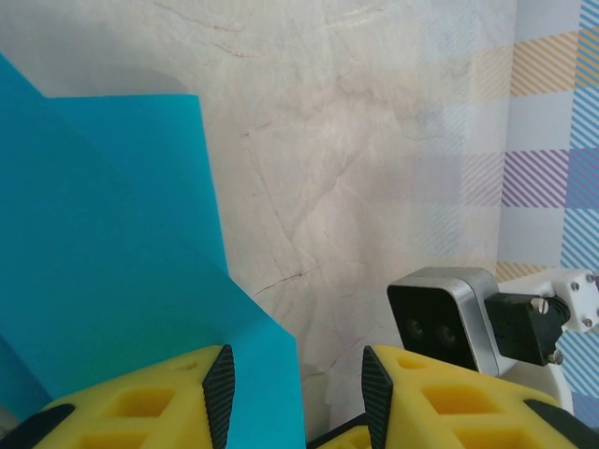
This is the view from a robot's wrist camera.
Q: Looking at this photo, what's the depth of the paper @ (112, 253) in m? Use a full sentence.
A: From the look of it, the paper @ (112, 253) is 0.077 meters from the camera.
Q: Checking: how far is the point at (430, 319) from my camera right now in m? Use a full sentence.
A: The range from the camera to the point at (430, 319) is 0.135 meters.
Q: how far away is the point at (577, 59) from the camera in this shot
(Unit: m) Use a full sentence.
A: From where the picture was taken, the point at (577, 59) is about 0.524 meters away.
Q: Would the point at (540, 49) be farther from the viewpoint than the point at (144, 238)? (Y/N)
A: Y.
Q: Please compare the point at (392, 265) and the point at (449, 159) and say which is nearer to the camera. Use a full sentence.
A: The point at (392, 265) and the point at (449, 159) differ in depth, and the closer of them is the point at (392, 265).
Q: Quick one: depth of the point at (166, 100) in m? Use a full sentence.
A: Measured from the camera, the point at (166, 100) is 0.091 meters away.
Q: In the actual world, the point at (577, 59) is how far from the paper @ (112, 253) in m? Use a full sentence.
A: The 3D distance between the point at (577, 59) and the paper @ (112, 253) comes to 0.676 meters.
